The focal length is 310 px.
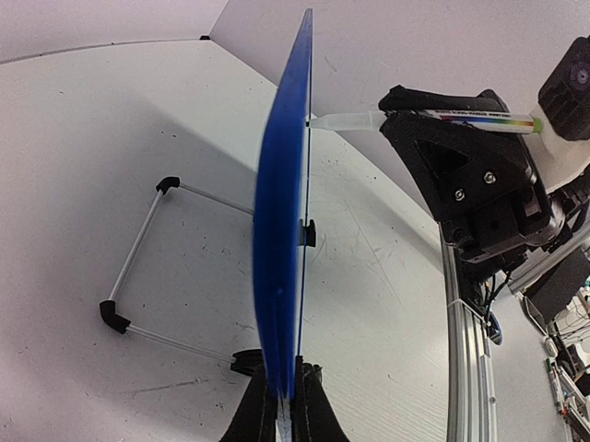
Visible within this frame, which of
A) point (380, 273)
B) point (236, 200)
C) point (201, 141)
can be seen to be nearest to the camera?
point (236, 200)

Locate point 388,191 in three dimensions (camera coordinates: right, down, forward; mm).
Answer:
(208, -48, 623)

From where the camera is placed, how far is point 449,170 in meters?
0.161

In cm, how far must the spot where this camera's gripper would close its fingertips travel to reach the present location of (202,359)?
13.8

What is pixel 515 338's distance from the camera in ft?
1.785

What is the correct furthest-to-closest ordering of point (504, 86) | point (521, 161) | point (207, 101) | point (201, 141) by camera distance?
point (504, 86), point (207, 101), point (201, 141), point (521, 161)

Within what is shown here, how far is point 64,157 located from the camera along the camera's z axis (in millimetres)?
241

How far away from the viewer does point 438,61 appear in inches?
21.89

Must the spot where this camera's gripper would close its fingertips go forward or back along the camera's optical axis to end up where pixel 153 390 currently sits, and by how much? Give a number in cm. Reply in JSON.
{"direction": "forward", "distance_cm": 7.7}

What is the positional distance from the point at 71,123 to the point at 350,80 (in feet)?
1.844

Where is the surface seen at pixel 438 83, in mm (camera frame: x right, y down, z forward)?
(322, -281, 576)

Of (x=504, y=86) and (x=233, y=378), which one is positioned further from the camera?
(x=504, y=86)

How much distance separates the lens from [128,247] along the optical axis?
0.230m

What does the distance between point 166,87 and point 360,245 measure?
0.366 meters

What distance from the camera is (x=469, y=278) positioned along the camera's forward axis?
21.00 inches

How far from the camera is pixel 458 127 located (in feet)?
0.429

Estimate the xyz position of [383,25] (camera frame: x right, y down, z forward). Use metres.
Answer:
(0.204, -0.405, 0.565)

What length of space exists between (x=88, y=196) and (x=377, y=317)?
327mm

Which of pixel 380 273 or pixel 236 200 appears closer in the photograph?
pixel 236 200

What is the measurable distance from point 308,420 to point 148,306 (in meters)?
0.180

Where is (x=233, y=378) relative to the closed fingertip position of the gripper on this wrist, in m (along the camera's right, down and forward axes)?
(-0.040, 0.069, 0.115)

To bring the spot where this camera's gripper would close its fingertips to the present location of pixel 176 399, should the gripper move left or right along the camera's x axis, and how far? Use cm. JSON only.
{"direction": "left", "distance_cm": 7.4}

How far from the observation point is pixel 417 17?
530mm

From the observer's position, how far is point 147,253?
0.778 feet

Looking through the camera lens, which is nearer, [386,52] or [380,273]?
[380,273]

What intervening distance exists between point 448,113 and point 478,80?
0.572 m

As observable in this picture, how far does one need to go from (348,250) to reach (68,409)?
0.347 m
